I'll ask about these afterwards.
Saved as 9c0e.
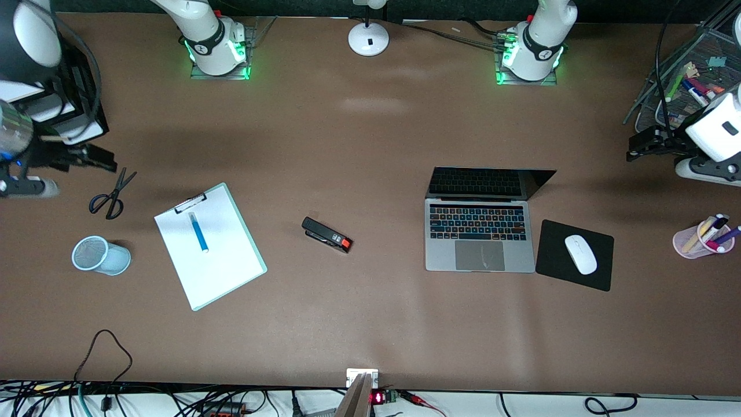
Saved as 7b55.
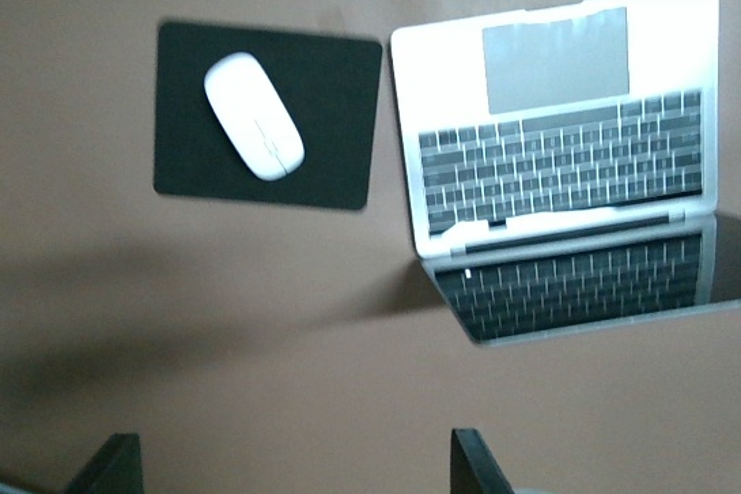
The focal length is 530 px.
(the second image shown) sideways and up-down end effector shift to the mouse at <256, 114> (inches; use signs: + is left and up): +2.3, +5.9
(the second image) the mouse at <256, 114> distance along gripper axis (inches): 12.8
